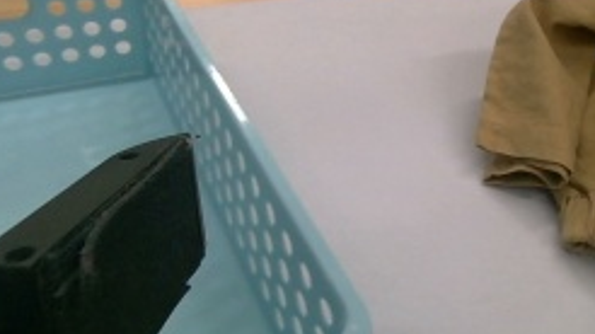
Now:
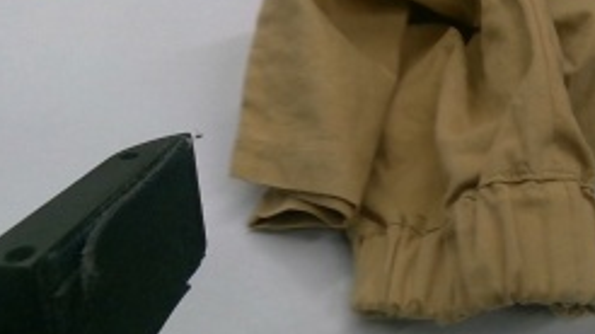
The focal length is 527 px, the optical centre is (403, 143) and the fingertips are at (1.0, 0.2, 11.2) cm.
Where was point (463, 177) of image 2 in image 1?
out of view
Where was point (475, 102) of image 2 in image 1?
out of view
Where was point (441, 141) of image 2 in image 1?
out of view
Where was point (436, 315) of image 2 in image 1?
out of view
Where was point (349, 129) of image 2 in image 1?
[567, 121]
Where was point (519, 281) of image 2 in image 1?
out of view
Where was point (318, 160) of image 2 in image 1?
[545, 139]
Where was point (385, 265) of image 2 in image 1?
[591, 214]
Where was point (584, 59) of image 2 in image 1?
out of view
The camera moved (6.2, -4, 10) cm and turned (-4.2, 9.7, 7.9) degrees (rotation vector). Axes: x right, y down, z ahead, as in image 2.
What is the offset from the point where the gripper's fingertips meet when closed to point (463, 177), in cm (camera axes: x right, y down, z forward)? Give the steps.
Match in image 1: out of view, so can't triangulate
Depth by eye ~ 18.6 cm
Right of the camera = (x - centre x) * depth / focal length = (463 - 403) * 18.6 / 527 = 2.1 cm
Down from the camera = (y - centre y) * depth / focal length = (177 - 143) * 18.6 / 527 = 1.2 cm
From the fingertips = (right, down, depth) - fingertips = (2.1, 1.2, 18.6) - (1.0, 0.2, 11.2) = (1.1, 1.0, 7.4) cm
Between the fingers? no
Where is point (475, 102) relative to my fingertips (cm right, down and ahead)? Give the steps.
Match in image 1: out of view, so can't triangulate
Depth by eye ~ 22.8 cm
Right of the camera = (x - centre x) * depth / focal length = (475 - 403) * 22.8 / 527 = 3.1 cm
Down from the camera = (y - centre y) * depth / focal length = (102 - 143) * 22.8 / 527 = -1.8 cm
From the fingertips = (right, down, depth) - fingertips = (3.1, -1.8, 22.8) - (1.0, 0.2, 11.2) = (2.1, -2.0, 11.6) cm
Between the fingers? no
